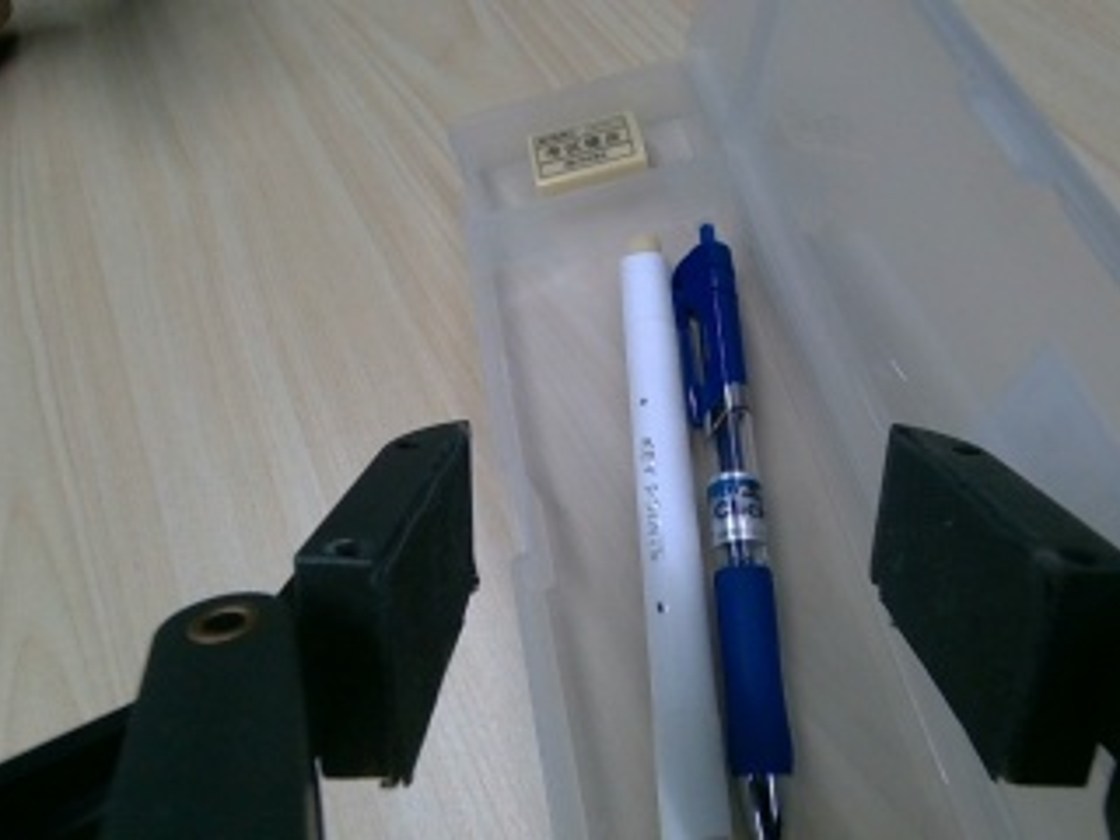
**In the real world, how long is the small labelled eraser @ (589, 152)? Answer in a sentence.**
I'd guess 3.2 centimeters.

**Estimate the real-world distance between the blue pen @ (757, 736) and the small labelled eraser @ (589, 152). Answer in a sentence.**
I'd say 15.9 centimeters.

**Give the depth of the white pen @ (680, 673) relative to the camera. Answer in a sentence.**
The camera is 14.6 centimeters from the white pen @ (680, 673).

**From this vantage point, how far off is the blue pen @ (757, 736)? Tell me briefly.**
About 13.8 centimeters.

